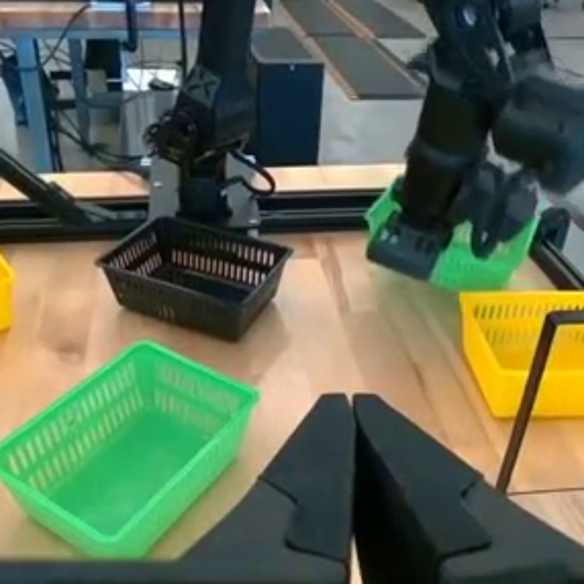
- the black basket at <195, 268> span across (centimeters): 16.0
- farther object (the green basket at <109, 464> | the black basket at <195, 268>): black basket
